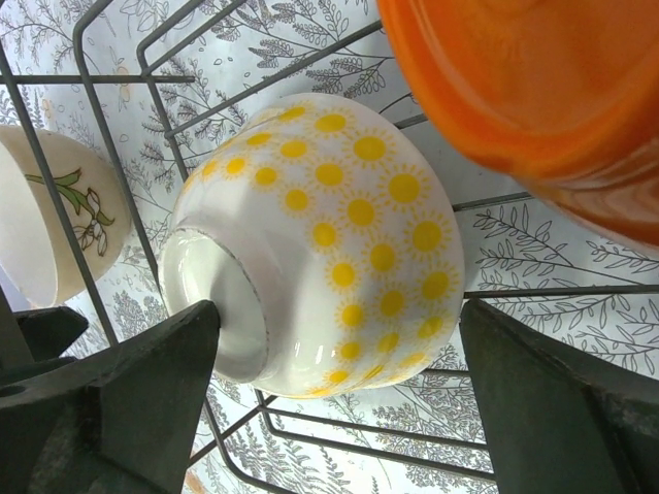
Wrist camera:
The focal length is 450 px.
[request] I need to center on the beige flower-painted bowl at (14, 208). Shift left or right?
[reply] left
[request] Along the line the hand is pointing, how far ahead of the fingertips does the beige flower-painted bowl at (14, 208) lie?
[reply] 11.6 centimetres
[request] Tell me the sideways distance I'd have to cover to line up with the cream dotted bowl at (311, 241).
[reply] 0.7 centimetres to the left
